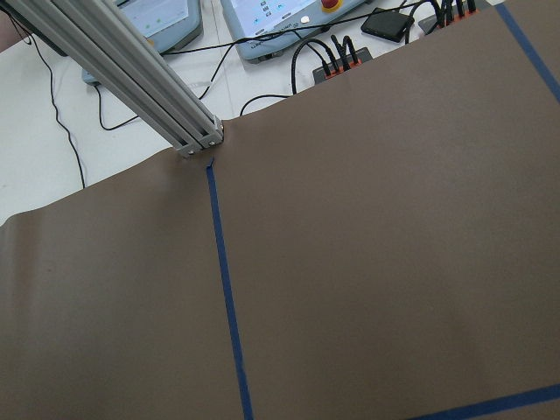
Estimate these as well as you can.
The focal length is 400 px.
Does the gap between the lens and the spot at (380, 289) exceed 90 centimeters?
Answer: No
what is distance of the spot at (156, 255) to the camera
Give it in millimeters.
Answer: Its depth is about 525 millimeters.
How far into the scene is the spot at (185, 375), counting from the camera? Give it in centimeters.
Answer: Somewhere near 44.7 centimeters.
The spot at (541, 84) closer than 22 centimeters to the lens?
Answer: No
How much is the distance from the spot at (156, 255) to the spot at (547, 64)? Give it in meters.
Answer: It comes to 0.503 meters.
